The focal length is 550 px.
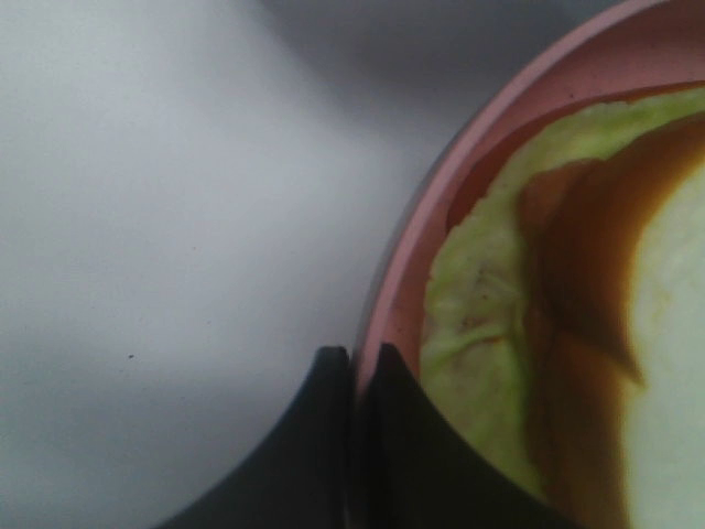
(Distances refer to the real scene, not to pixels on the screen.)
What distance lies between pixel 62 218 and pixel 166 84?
0.064m

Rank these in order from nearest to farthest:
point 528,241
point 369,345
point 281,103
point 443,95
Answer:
point 369,345 → point 528,241 → point 281,103 → point 443,95

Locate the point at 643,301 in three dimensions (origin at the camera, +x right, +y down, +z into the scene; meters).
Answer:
(0.057, 0.011, 0.108)

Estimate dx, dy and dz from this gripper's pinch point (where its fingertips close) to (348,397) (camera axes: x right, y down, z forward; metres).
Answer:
(-0.001, -0.003, -0.021)

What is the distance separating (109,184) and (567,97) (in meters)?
0.161

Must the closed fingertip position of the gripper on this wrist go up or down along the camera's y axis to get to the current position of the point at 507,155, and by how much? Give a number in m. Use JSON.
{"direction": "up", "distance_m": 0.051}

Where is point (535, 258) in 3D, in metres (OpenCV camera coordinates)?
(0.042, 0.004, 0.125)

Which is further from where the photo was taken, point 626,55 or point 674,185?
point 626,55

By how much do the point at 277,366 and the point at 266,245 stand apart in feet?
0.174

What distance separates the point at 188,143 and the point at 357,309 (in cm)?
10.3

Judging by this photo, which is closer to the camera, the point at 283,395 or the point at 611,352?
the point at 611,352

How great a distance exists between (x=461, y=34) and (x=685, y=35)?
0.147 meters

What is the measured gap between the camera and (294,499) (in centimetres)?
6.4

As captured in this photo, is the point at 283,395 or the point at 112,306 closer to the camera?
the point at 112,306

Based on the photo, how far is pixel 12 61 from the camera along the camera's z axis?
19.2cm

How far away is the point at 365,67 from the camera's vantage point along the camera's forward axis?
250 millimetres

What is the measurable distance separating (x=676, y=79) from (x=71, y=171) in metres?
0.195

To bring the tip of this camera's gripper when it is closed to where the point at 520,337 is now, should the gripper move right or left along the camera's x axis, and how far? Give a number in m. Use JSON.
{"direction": "right", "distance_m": 0.038}

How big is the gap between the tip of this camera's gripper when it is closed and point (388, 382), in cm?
2.5

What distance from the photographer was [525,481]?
12.4 centimetres

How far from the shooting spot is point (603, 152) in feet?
0.421

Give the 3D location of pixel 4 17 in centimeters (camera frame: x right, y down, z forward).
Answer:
(-12.0, -7.8, 19.1)

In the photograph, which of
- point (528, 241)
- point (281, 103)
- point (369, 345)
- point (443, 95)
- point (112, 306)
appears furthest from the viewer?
point (443, 95)

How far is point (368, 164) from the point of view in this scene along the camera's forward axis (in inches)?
9.98

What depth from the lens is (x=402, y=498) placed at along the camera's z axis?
65mm

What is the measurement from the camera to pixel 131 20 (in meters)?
0.208

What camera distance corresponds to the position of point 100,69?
20.4 cm
